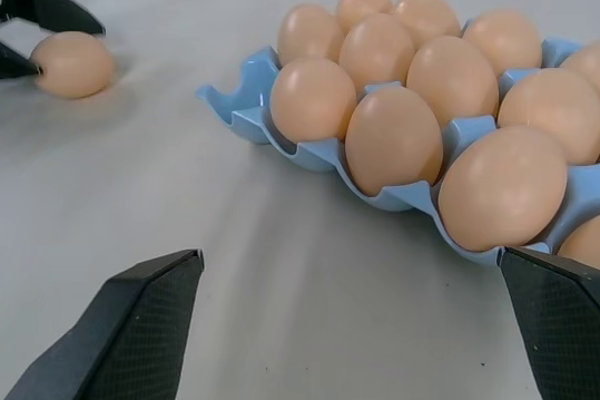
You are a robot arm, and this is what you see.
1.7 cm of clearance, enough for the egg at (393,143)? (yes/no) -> No
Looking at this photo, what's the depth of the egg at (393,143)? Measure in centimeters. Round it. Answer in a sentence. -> That's 17 cm.
